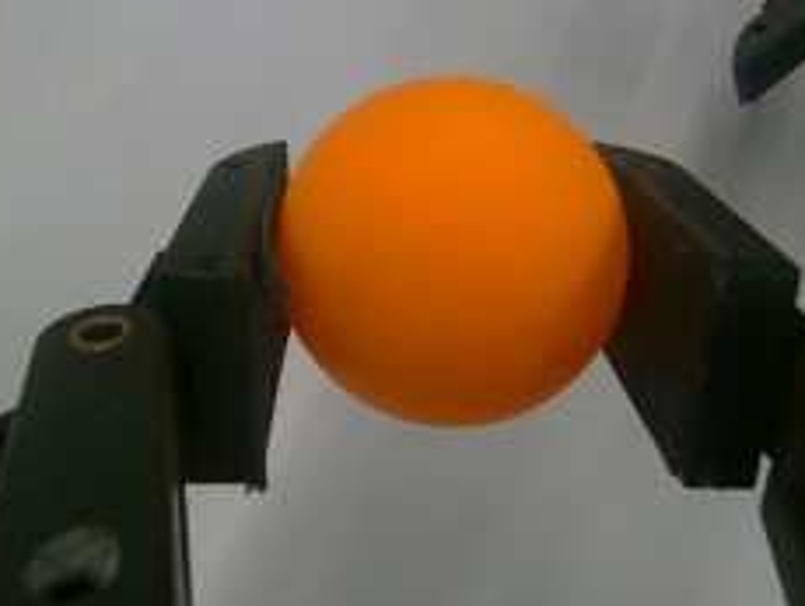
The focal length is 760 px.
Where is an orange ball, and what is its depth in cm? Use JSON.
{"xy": [449, 215], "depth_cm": 8.0}
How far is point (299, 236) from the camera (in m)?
0.09
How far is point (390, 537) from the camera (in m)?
0.17
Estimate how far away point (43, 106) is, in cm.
19.9
